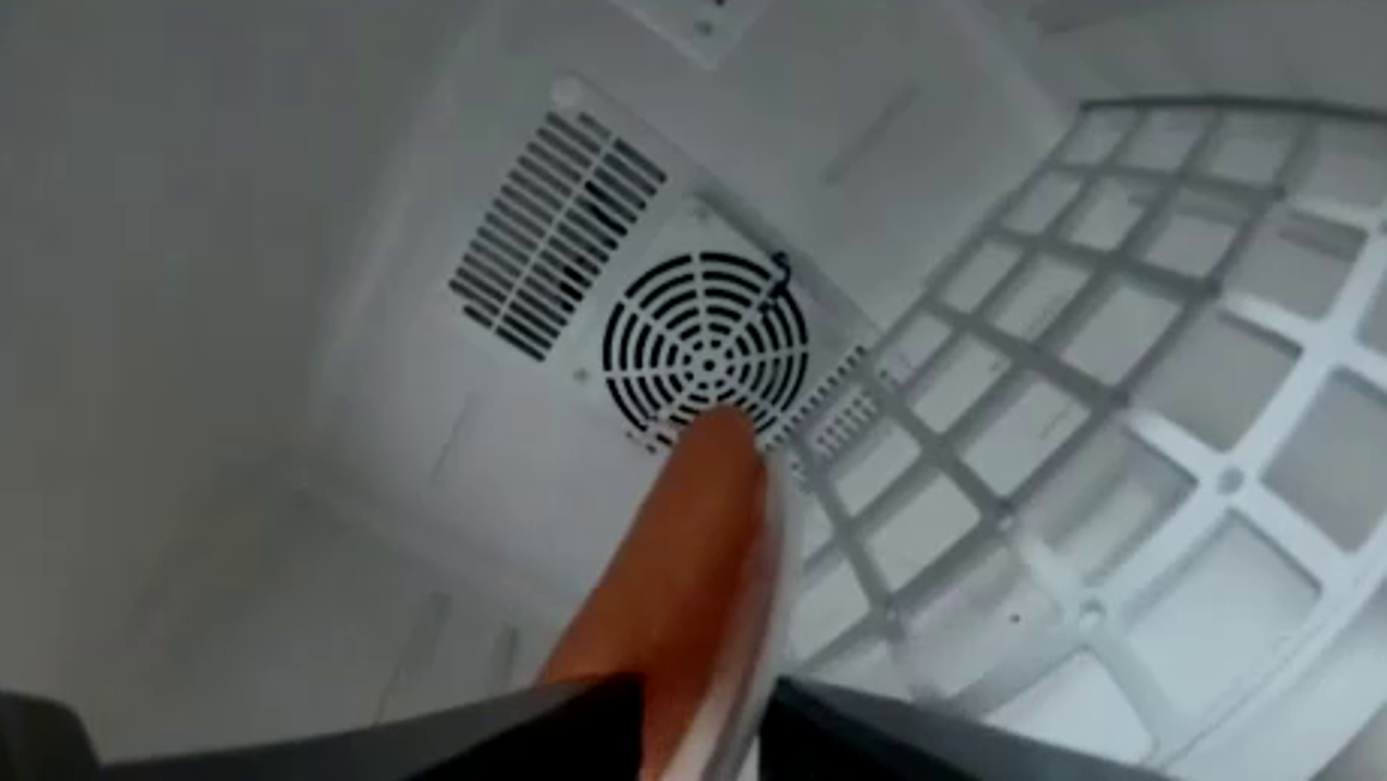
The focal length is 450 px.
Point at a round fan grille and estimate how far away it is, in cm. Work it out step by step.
Pixel: (710, 327)
Endpoints: (605, 356), (806, 334)
Apparent span = sqrt((806 - 605)**2 + (356 - 334)**2) = 202 px
Physical span ~ 8.4 cm
Distance = focal length * physical span / apparent span = 450 * 8.4 / 202 = 18.7 cm
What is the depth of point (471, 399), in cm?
18.9
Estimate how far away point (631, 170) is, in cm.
15.1
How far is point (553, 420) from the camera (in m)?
0.197
